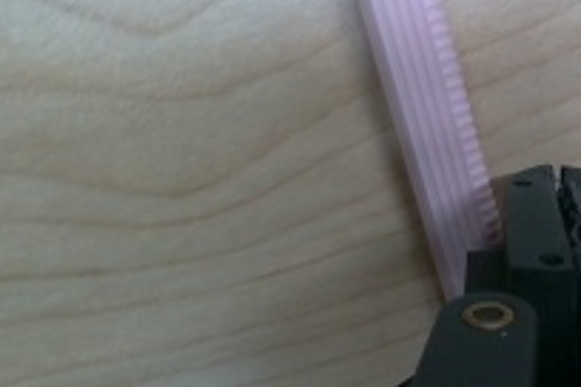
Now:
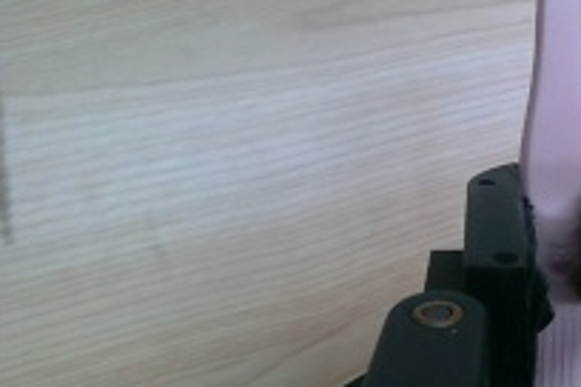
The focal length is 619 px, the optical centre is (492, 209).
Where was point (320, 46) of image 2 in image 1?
out of view
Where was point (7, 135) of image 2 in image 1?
out of view
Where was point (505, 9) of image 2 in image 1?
out of view
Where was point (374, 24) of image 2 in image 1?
out of view
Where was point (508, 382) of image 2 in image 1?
on the gripper
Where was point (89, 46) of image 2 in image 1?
out of view
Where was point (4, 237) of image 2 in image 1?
out of view
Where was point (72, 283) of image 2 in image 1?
out of view
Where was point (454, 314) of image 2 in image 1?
on the gripper
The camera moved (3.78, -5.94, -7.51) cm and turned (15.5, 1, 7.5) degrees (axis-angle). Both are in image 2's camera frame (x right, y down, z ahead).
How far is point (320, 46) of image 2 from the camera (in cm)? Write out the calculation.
In image 1: out of view, so can't triangulate
Depth by eye ≈ 18.9 cm
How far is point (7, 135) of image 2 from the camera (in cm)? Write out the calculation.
In image 1: out of view, so can't triangulate
Depth by eye ≈ 16.6 cm
